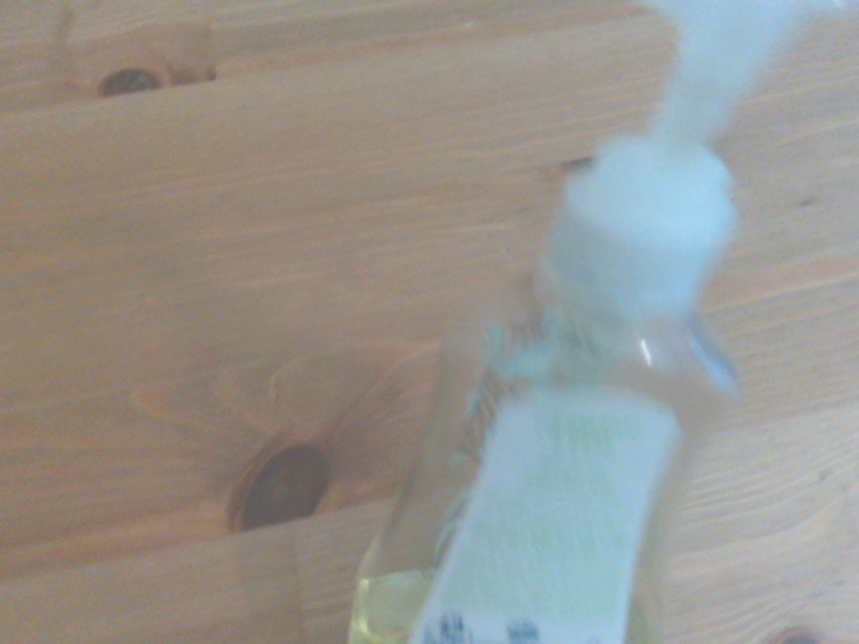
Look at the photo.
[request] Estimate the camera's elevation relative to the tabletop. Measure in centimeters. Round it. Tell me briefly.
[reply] It's 25 cm up.
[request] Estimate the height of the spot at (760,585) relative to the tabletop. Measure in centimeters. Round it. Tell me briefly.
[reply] It's 0 cm up.
